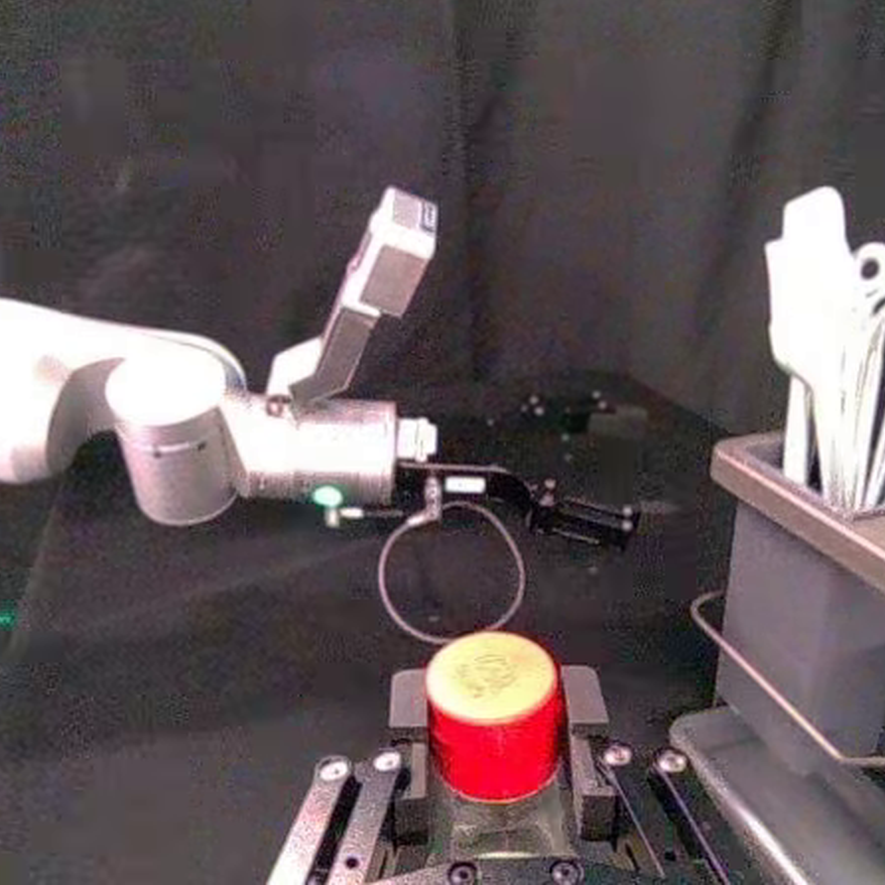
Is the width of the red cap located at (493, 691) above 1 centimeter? yes
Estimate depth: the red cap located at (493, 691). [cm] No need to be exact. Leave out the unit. 14
